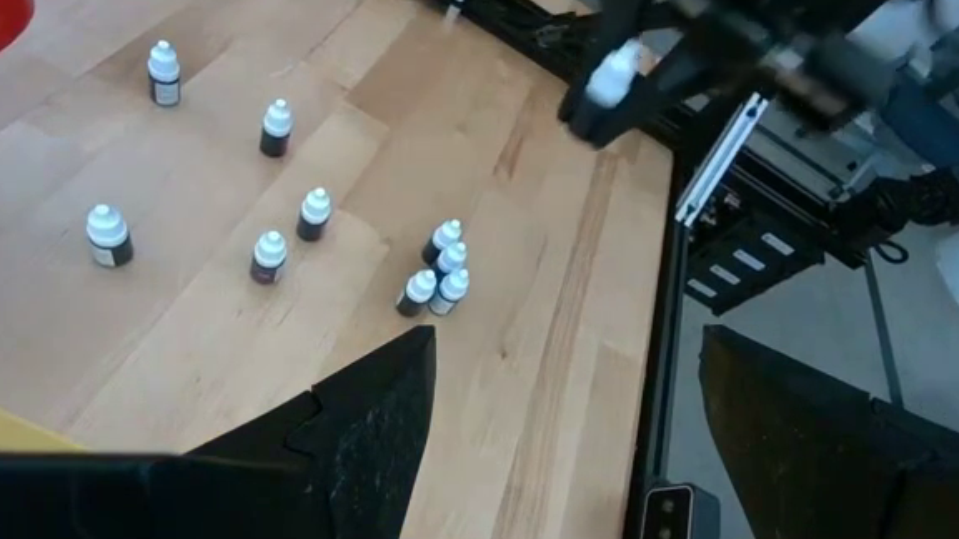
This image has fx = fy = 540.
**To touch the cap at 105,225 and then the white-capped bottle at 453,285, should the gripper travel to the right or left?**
right

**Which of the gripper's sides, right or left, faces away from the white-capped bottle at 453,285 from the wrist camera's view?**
right

